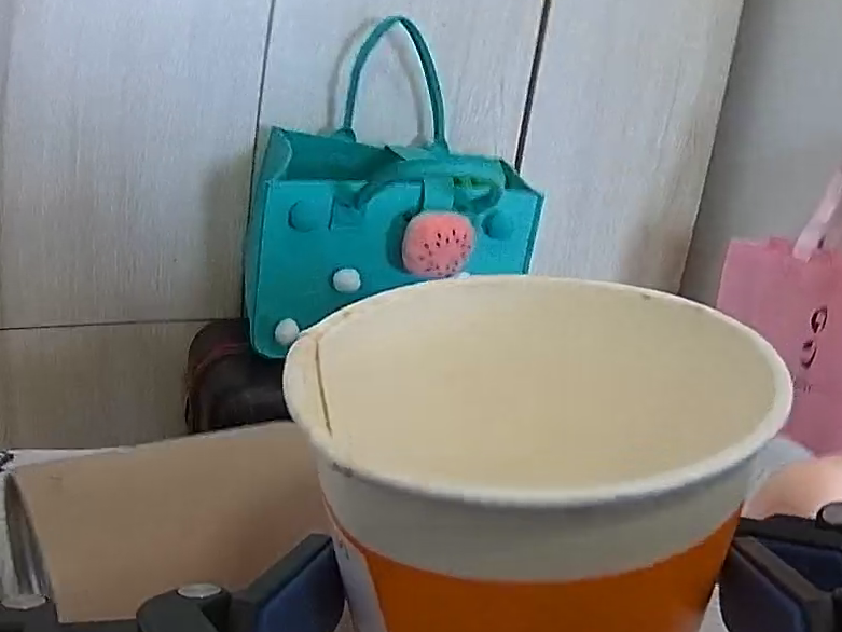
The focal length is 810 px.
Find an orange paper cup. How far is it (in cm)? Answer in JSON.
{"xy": [537, 560], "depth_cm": 10.1}
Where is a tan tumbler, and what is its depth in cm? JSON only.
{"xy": [160, 527], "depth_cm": 17.8}
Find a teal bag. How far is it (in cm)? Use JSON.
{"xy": [391, 236], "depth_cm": 75.5}
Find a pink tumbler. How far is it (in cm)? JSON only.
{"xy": [828, 479], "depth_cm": 30.9}
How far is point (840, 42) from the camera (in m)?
0.977
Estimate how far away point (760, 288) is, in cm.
100.8
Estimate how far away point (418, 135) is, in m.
0.919
